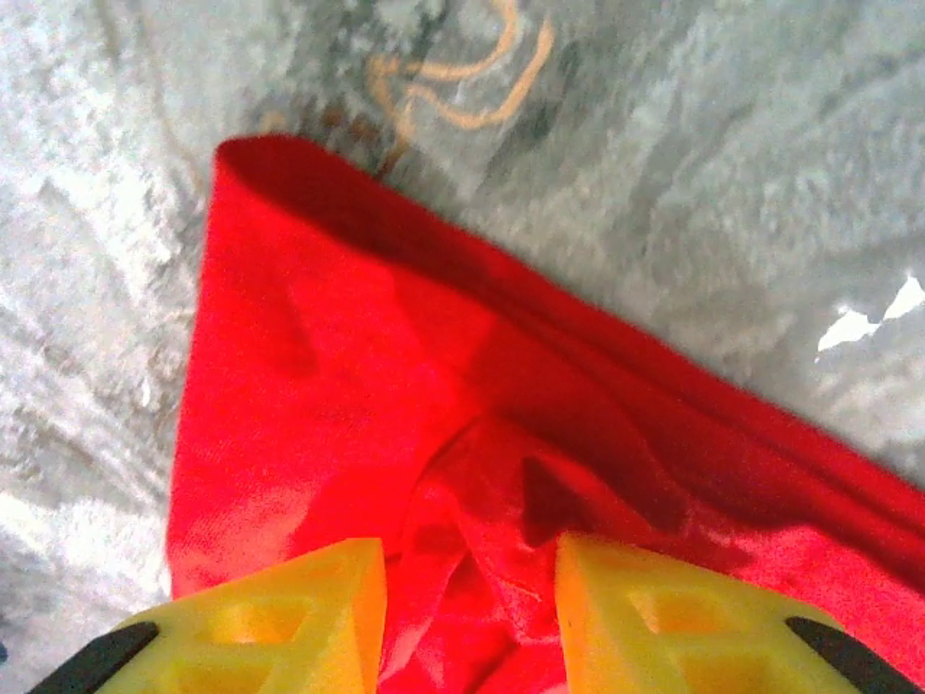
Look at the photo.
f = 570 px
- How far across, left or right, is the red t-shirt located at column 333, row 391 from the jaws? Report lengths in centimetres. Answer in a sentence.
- To be in line with the red t-shirt located at column 333, row 391, the fingertips should slide 2.3 cm to the left.
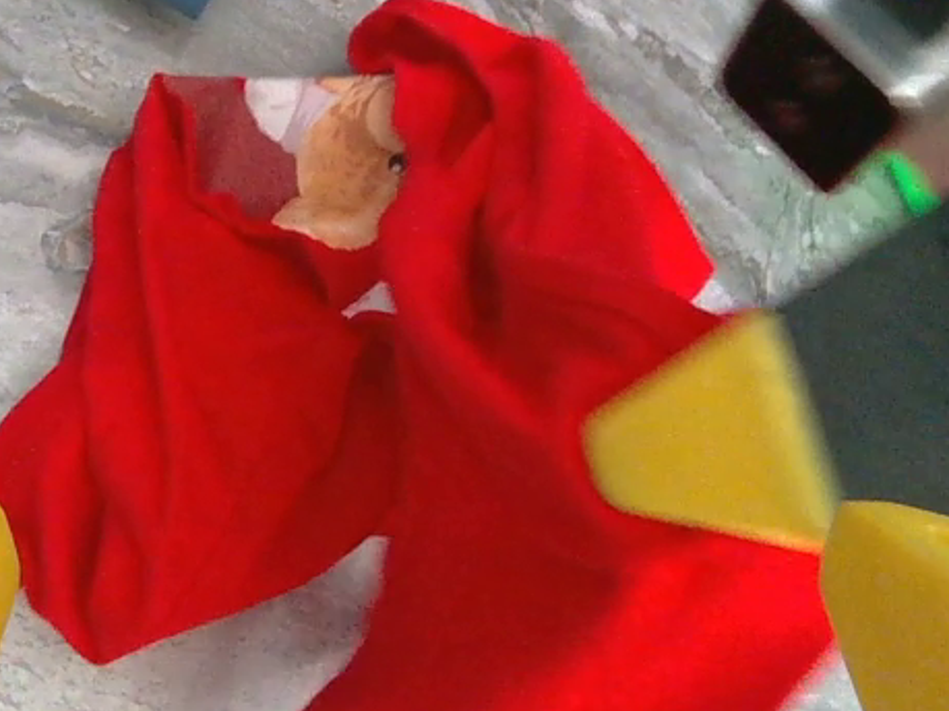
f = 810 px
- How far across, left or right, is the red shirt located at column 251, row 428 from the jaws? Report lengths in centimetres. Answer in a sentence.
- To be in line with the red shirt located at column 251, row 428, the fingertips should slide 5.8 cm to the left.
